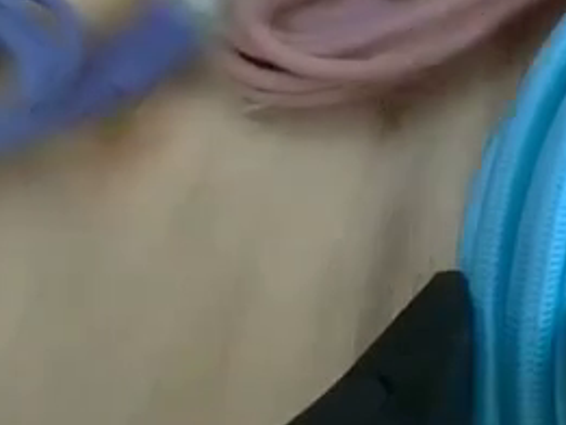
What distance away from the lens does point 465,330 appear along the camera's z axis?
0.272ft

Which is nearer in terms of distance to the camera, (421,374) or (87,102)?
(421,374)

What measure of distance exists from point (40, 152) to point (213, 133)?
0.028m

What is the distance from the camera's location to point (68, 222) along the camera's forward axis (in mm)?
120

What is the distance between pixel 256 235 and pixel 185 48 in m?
0.032

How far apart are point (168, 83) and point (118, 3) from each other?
0.67 inches

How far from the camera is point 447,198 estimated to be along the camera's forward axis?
10.6 centimetres

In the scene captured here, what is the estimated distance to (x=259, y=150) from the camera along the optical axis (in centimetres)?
11.4

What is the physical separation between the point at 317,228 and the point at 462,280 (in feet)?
0.080

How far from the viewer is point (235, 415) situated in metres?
0.108

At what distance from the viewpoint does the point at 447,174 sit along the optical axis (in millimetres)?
107

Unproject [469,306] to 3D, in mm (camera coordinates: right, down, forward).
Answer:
(24, 12, 90)

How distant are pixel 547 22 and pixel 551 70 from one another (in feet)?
0.073

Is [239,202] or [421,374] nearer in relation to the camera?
[421,374]

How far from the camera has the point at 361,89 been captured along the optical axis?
0.108 m

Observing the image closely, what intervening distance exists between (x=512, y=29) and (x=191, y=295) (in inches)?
2.57

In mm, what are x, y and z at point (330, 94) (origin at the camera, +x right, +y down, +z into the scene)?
(8, -18, 109)

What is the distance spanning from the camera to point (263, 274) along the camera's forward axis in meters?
0.111

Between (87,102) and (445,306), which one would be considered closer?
(445,306)

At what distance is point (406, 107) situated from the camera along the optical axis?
0.109 m

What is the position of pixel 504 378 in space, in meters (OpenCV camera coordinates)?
(0.027, 0.021, 0.084)
